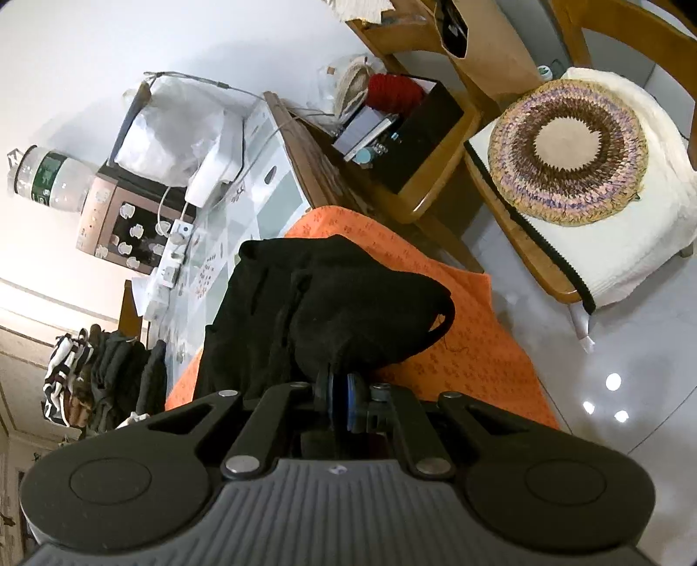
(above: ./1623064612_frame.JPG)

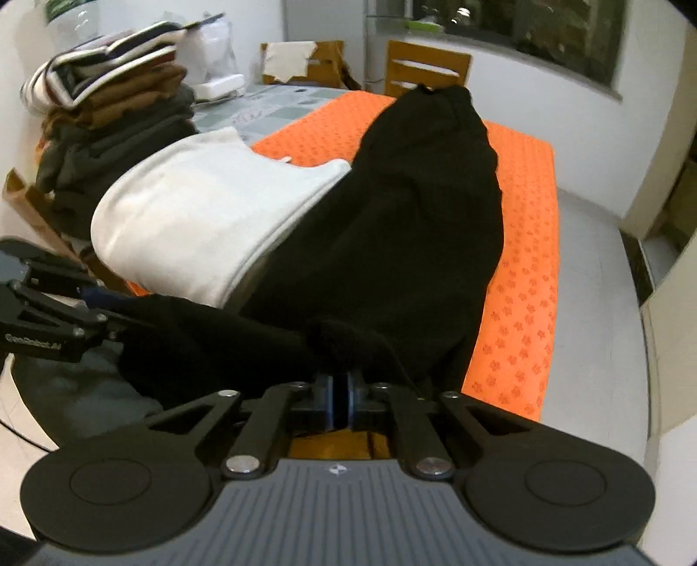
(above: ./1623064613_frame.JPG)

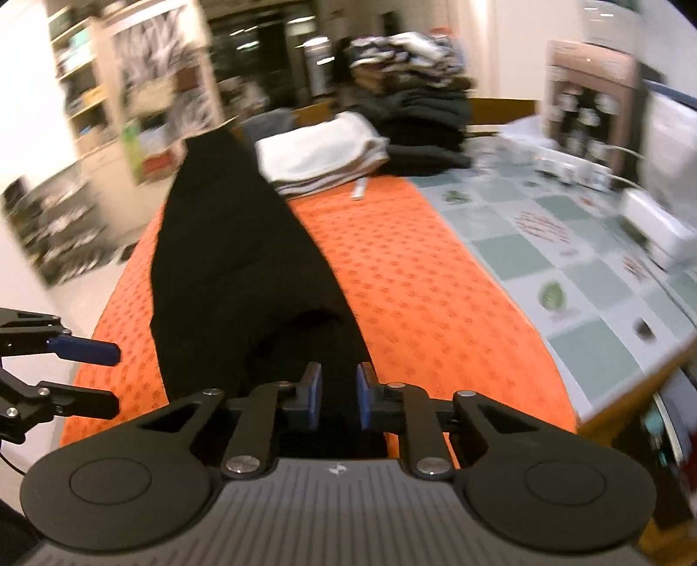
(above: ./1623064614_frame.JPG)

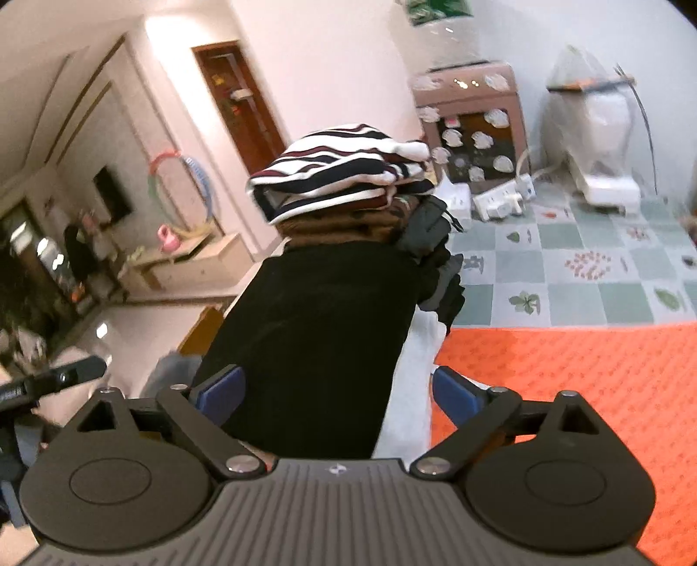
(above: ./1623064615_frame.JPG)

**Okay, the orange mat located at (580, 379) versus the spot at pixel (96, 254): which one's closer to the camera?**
The orange mat located at (580, 379)

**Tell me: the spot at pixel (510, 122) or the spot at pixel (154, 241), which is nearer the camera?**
The spot at pixel (510, 122)

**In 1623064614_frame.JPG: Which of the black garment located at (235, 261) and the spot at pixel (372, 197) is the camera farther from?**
The spot at pixel (372, 197)

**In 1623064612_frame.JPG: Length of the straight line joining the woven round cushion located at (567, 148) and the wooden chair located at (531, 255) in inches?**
About 8.9 inches

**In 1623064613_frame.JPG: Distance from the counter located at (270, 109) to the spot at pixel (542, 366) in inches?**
About 34.3 inches

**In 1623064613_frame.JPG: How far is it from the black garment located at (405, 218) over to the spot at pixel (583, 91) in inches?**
About 81.5 inches

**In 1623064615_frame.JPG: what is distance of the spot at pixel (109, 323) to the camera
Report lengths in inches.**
About 134.2 inches

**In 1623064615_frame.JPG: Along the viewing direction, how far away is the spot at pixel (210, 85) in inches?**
About 91.0 inches

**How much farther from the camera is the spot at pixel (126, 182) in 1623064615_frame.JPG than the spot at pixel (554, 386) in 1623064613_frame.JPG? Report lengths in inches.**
68.7 inches

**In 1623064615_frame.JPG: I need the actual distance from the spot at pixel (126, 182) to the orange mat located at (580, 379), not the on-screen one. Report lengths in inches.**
About 149.8 inches

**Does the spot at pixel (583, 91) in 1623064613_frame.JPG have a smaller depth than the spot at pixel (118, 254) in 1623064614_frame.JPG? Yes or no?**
Yes

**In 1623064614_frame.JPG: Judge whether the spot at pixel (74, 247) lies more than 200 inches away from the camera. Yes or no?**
No

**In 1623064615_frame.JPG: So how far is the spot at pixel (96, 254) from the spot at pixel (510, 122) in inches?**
About 179.8 inches

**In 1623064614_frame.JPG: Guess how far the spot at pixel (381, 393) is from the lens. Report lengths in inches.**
About 4.1 inches

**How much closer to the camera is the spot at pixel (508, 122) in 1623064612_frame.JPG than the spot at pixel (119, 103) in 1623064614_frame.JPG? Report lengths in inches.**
50.2 inches

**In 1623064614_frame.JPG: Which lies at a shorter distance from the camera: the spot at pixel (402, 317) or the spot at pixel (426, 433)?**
The spot at pixel (426, 433)

